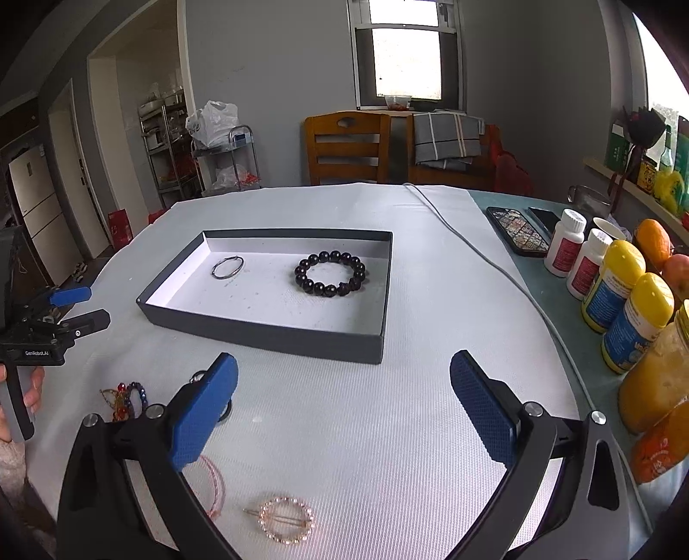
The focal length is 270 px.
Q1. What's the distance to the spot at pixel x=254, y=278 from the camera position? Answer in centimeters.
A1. ~33.2 cm

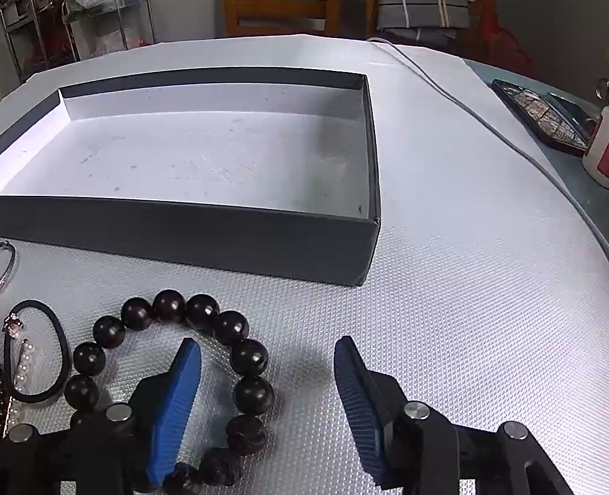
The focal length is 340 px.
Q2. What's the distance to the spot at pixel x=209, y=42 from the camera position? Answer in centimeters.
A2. ~45.5 cm

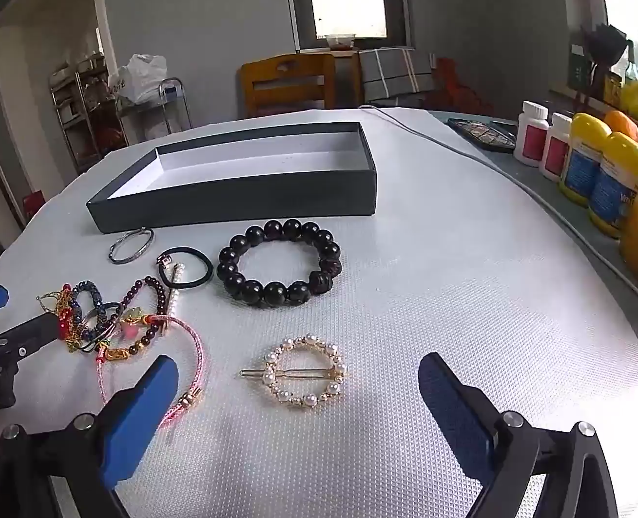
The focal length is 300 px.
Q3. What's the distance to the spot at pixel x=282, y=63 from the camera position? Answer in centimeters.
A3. ~109.9 cm

